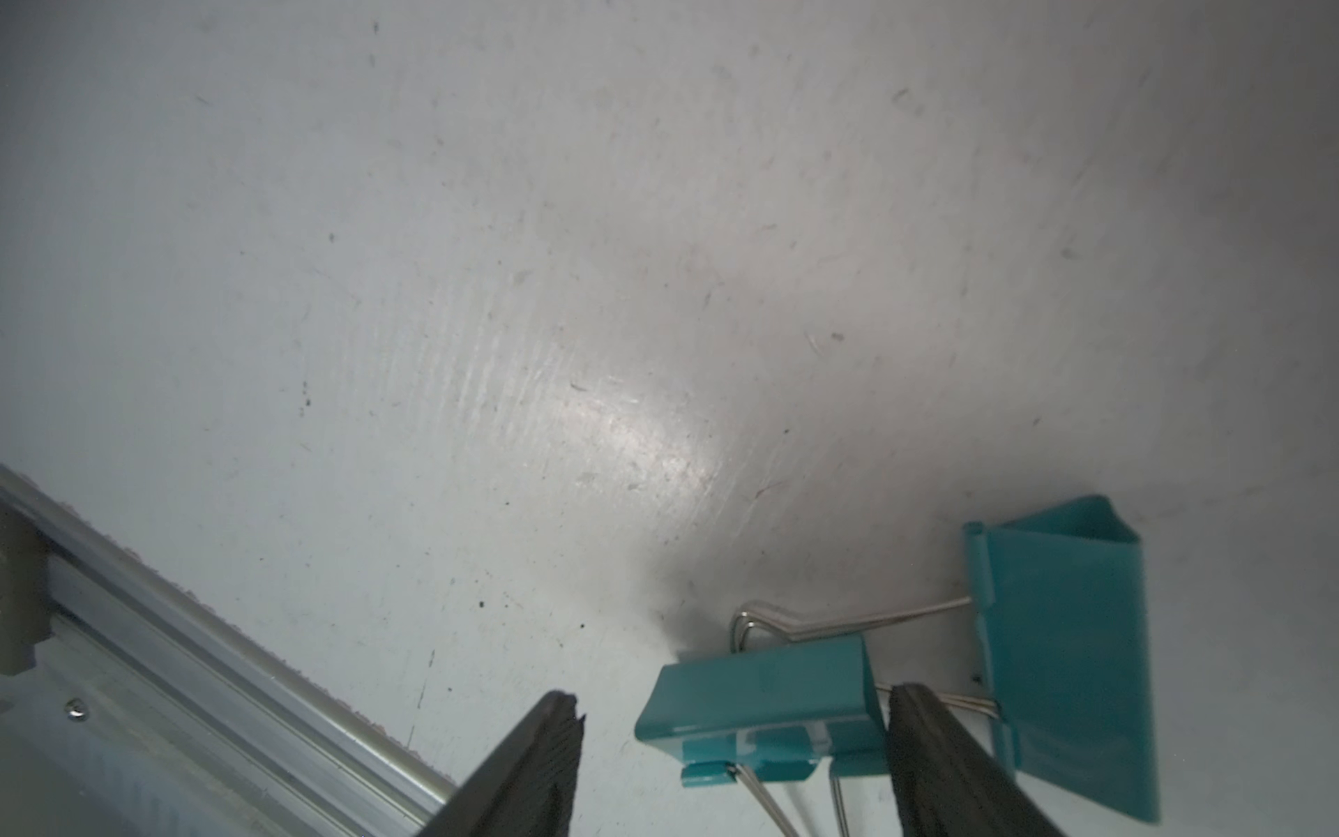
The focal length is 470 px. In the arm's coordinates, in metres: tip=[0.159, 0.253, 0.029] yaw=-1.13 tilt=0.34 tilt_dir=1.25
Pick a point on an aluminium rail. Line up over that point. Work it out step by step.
Aluminium rail: pixel (217, 653)
Where the gripper would land: (710, 701)
Offset right in the image ~ -0.178 m
Offset up in the image ~ -0.038 m, ignoring height (the point only appears above the landing spot because of the viewpoint)
Image right, in the arm's axes = (cos(yaw), sin(yaw)) = (cos(-1.13), sin(-1.13)) = (0.427, -0.904)
Image up, in the arm's axes = (-sin(yaw), cos(yaw)) = (0.904, 0.427)
Move = offset right * image right + offset up * image up = -0.178 * (0.427, -0.904) + (-0.038) * (0.904, 0.427) = (-0.110, 0.145) m
Target = tip + move = (0.159, 0.253) + (-0.110, 0.145) = (0.049, 0.398) m
Distance to move = sqrt((-0.110)**2 + 0.145**2) = 0.182 m
Lined up to begin with (within 0.02 m)? 0.182 >= 0.02, so no
